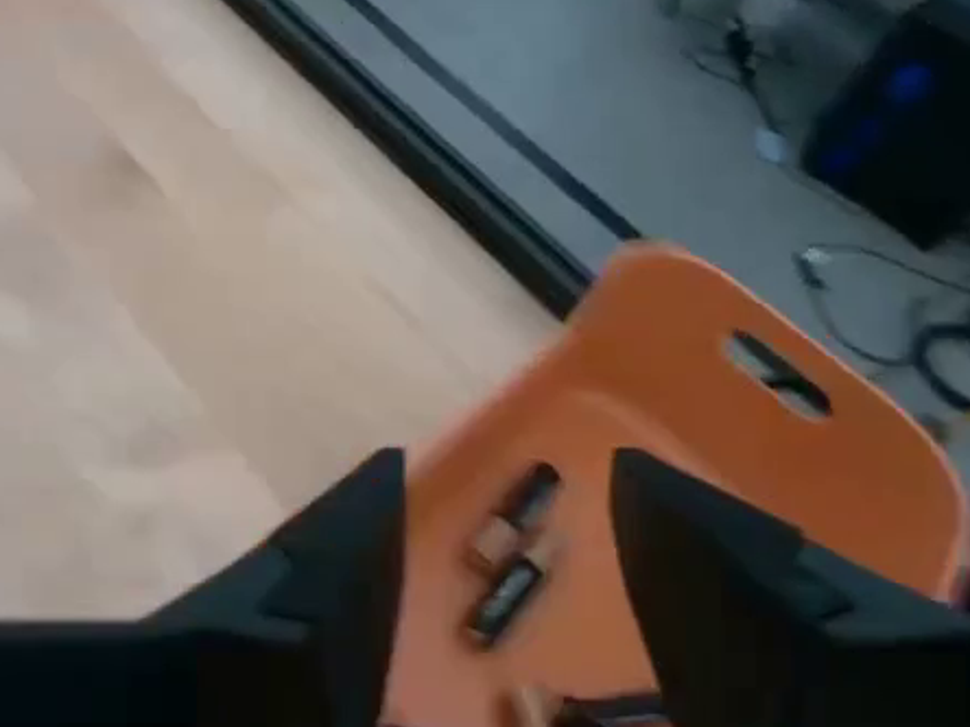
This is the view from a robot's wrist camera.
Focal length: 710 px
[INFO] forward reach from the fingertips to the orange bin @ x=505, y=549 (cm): 12
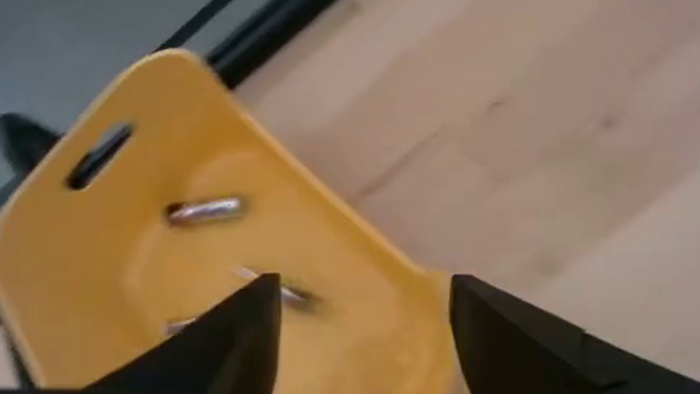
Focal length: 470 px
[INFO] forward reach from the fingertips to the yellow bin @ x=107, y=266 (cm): 14
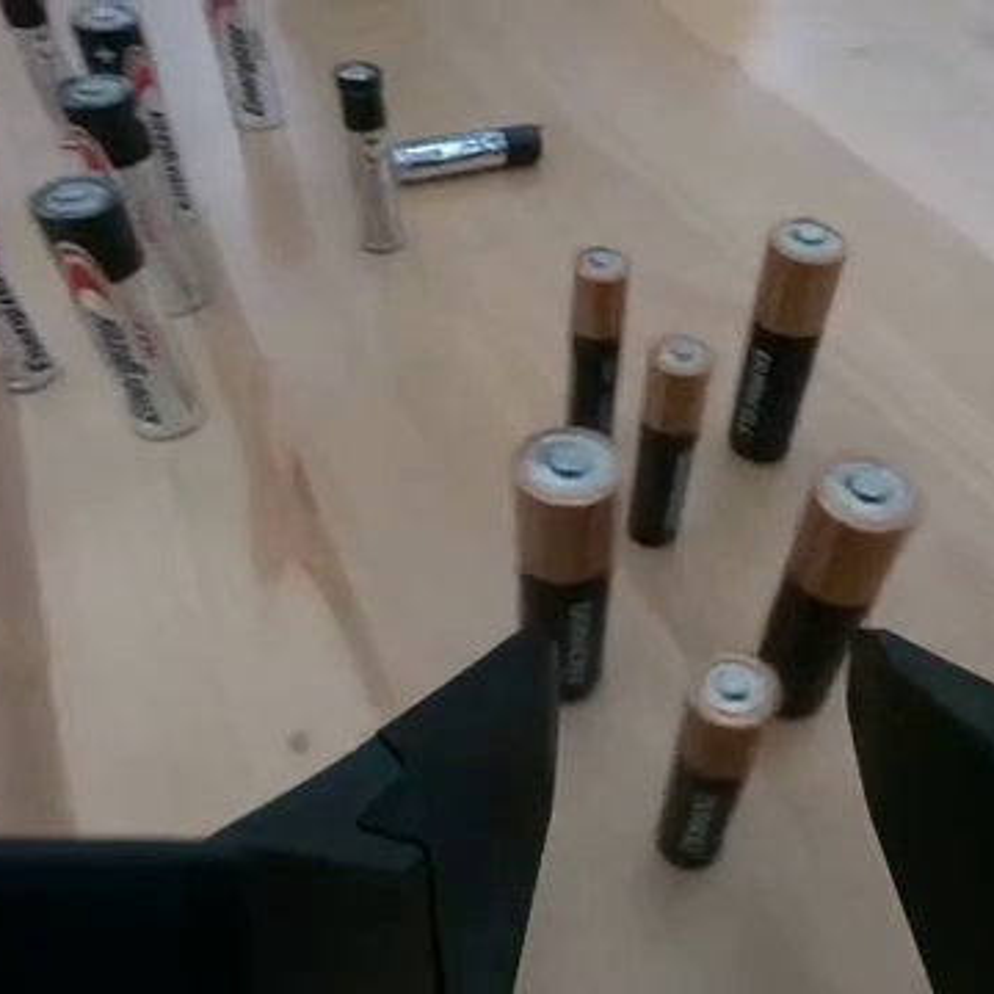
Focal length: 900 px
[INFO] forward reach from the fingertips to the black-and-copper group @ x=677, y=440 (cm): 5
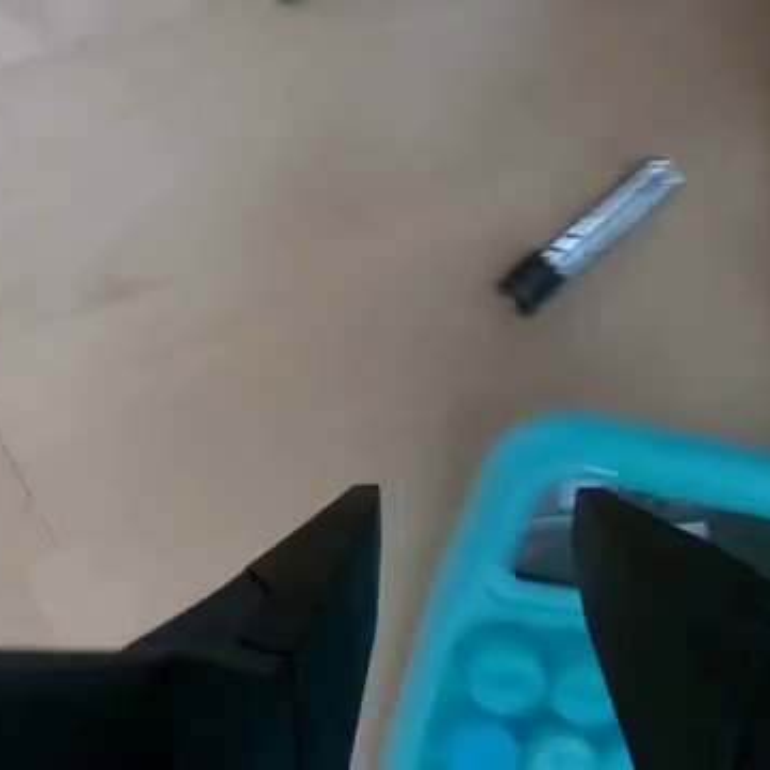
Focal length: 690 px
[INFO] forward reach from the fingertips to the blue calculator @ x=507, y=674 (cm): 3
